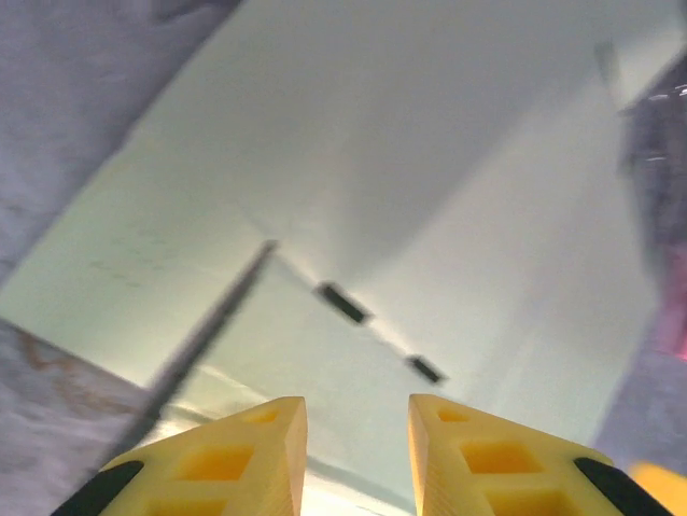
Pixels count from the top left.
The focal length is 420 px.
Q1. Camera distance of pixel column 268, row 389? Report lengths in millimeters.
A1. In camera coordinates, pixel column 268, row 389 has a depth of 125 millimeters.

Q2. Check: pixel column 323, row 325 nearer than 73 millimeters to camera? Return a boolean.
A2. false

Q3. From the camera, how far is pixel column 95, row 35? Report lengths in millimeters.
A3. Pixel column 95, row 35 has a depth from the camera of 83 millimeters.

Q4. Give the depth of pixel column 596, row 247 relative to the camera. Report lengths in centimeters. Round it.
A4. Pixel column 596, row 247 has a depth from the camera of 24 centimeters.

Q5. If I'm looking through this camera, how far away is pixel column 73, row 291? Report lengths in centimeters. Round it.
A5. The camera is separated from pixel column 73, row 291 by 9 centimeters.

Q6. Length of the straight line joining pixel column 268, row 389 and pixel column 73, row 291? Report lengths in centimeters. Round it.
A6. The distance of pixel column 268, row 389 from pixel column 73, row 291 is about 6 centimeters.

